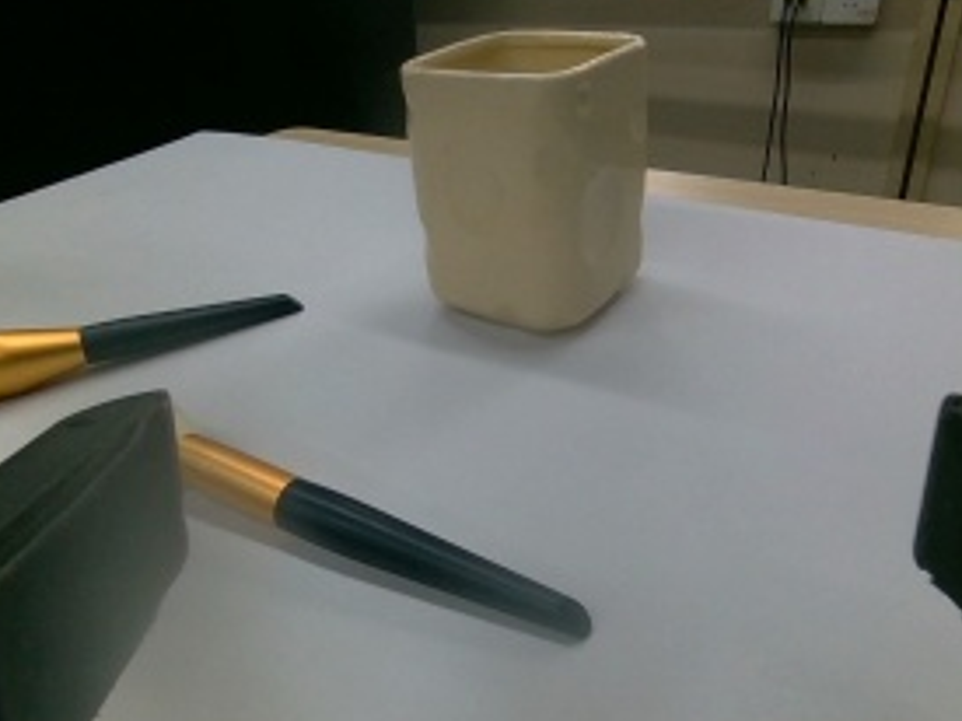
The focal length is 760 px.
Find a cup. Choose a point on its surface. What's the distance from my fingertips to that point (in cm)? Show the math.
Where the fingertips would meet: pixel (538, 409), depth ≈ 11.2 cm
Cup: pixel (526, 96), depth ≈ 26.8 cm
Ahead = object depth - fingertip depth = 26.8 - 11.2 = 15.6 cm
Right of the fingertips ≈ 0.8 cm
Down from the fingertips ≈ -10.1 cm
Straight-line distance = √(ahead² + right² + down²) = √(15.6² + 0.8² + (-10.1)²) = 18.6 cm
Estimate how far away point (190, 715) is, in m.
0.187
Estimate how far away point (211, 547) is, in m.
0.237
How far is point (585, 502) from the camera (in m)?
0.239
